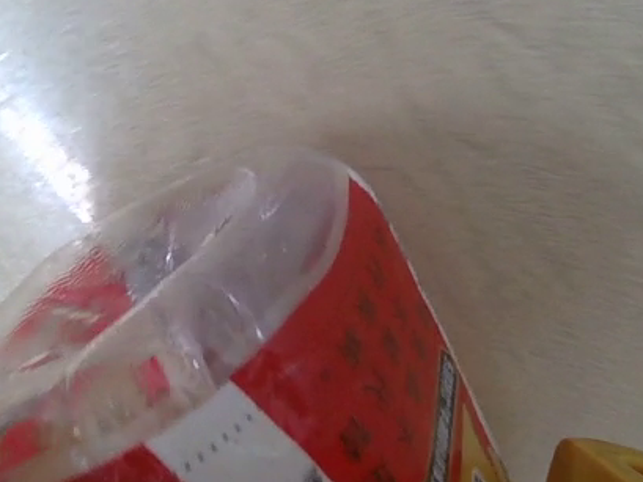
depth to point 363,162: 10.2 cm
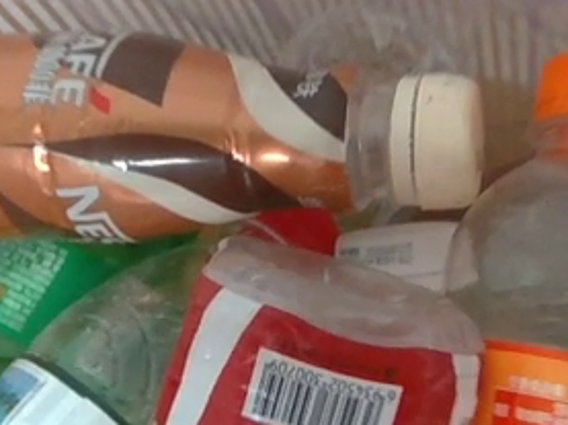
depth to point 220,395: 14.6 cm
